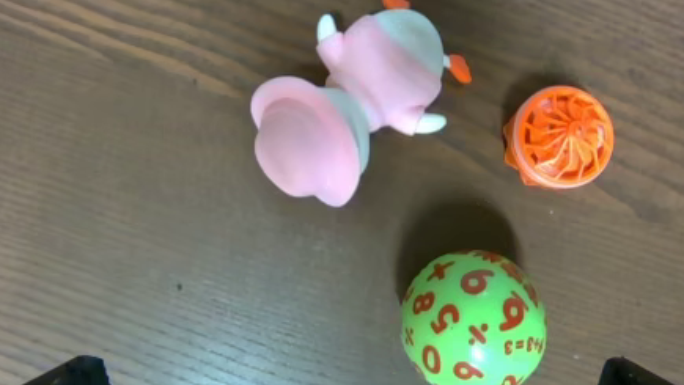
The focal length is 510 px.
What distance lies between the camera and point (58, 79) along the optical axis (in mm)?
269

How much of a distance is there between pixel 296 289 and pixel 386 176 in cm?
7.7

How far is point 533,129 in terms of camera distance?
256mm

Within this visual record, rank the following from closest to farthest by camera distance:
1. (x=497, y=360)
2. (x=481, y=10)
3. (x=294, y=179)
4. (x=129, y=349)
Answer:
(x=497, y=360) → (x=294, y=179) → (x=129, y=349) → (x=481, y=10)

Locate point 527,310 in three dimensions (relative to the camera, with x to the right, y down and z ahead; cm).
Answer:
(7.7, 4.9, 21.1)

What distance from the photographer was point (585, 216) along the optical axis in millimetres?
280

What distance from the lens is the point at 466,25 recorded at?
0.934 ft

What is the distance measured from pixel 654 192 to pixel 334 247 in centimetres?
18.2

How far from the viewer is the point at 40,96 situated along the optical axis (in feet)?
0.879

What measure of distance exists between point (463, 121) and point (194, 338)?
0.184 m

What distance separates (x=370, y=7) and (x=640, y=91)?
16.0 cm

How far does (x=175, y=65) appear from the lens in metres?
0.274

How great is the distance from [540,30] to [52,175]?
275 mm

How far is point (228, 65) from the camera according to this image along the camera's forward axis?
10.83 inches

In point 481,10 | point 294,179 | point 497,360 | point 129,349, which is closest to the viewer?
point 497,360

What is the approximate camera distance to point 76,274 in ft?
0.857

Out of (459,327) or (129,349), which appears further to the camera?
(129,349)

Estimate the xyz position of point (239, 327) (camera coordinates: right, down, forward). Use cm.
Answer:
(-5.3, 7.0, 26.4)

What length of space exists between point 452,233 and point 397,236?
0.030m

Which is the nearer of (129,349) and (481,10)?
(129,349)

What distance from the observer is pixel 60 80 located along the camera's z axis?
0.269m

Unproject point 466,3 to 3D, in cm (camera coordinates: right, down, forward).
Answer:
(6.9, -10.5, 28.6)
